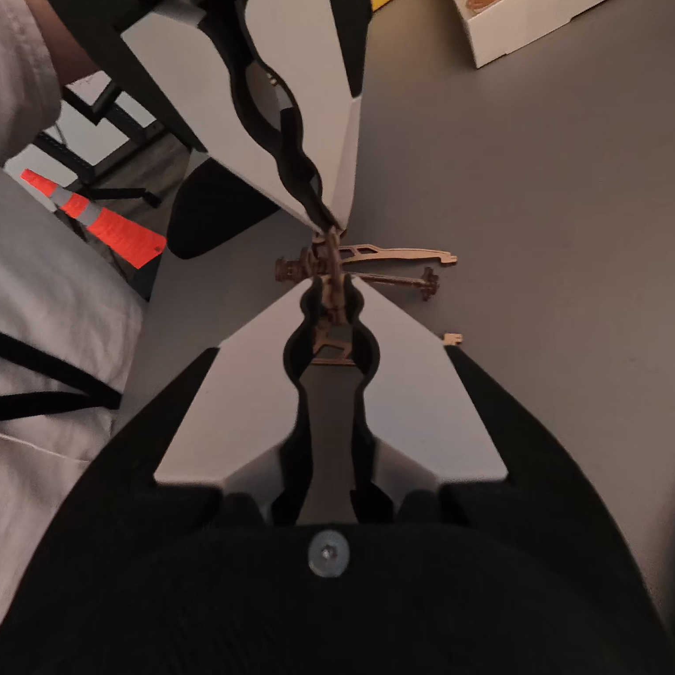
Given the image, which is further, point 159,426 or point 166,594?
point 159,426

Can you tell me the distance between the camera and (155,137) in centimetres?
271.4

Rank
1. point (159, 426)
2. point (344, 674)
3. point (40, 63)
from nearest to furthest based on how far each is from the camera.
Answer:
1. point (344, 674)
2. point (159, 426)
3. point (40, 63)

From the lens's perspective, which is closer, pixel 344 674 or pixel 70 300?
pixel 344 674

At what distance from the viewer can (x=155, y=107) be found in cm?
11.4

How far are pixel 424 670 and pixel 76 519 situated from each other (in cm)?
5.6

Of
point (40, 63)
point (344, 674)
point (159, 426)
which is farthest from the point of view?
point (40, 63)

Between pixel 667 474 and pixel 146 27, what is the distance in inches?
8.51

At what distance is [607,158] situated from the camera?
0.557ft

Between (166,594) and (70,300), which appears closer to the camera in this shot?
(166,594)

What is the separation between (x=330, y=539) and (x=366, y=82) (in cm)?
36.3

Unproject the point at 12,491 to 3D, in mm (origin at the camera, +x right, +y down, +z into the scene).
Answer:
(-199, 92, 225)

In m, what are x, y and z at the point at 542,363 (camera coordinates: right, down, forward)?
(0.088, 0.010, 0.154)

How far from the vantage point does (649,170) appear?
15.8 centimetres

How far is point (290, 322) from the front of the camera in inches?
4.12

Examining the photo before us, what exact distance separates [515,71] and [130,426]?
290 mm

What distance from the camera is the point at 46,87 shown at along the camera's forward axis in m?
0.271

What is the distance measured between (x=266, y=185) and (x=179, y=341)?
204 mm

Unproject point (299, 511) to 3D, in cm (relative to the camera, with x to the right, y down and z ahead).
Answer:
(-2.0, 8.6, 18.8)

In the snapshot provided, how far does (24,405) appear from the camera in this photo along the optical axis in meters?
0.237

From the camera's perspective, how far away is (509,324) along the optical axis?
6.57 inches

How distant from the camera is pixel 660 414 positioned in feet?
0.425

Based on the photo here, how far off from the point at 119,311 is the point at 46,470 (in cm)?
13.8
